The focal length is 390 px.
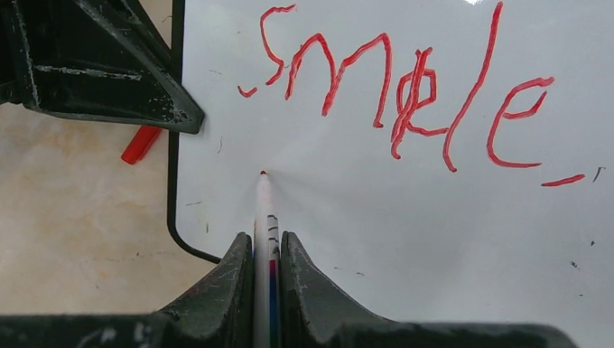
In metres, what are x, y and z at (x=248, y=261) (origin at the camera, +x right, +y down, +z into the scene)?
(-0.016, 0.024, 0.107)

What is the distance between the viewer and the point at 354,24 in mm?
160

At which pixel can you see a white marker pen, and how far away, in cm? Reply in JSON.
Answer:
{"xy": [265, 207], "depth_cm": 16.7}

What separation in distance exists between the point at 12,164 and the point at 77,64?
0.17m

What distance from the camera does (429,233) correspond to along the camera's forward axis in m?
0.20

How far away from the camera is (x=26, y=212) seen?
0.28 m

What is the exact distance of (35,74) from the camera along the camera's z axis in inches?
6.88

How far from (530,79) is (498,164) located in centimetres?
3.7

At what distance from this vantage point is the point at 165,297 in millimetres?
259

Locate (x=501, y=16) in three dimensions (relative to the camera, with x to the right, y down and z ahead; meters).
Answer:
(0.070, -0.057, 0.147)

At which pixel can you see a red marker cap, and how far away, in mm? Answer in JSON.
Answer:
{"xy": [140, 145], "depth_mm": 294}

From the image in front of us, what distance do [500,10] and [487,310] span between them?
14.9 cm

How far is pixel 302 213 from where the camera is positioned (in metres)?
0.21

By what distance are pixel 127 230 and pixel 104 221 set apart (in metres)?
0.02

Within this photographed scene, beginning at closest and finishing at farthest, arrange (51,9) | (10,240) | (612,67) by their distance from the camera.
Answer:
(612,67), (51,9), (10,240)

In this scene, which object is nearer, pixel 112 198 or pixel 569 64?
pixel 569 64

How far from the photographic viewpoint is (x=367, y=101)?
17.3 centimetres

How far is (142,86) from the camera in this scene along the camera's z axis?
184 mm

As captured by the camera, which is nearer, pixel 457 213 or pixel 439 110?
pixel 439 110
